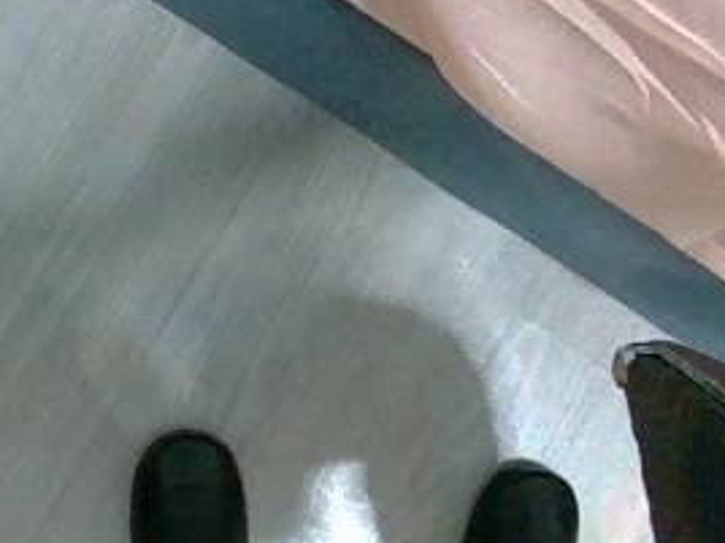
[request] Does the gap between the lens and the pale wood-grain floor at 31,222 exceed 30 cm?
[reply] yes
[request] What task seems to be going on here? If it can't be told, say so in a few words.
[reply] Unclear; no task is evident
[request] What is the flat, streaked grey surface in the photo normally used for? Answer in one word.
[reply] Walking
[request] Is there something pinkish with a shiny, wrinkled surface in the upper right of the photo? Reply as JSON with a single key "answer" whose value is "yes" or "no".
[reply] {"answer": "yes"}
